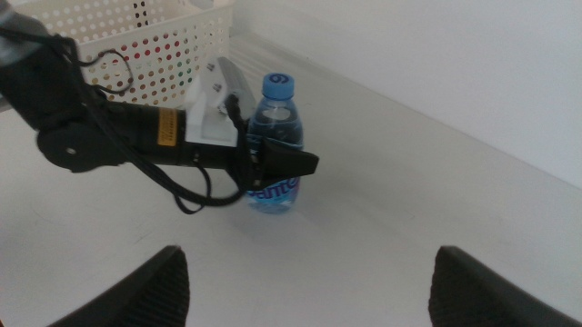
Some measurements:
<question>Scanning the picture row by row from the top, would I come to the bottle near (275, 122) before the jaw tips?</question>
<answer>Yes.</answer>
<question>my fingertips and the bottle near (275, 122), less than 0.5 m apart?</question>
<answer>Yes.</answer>
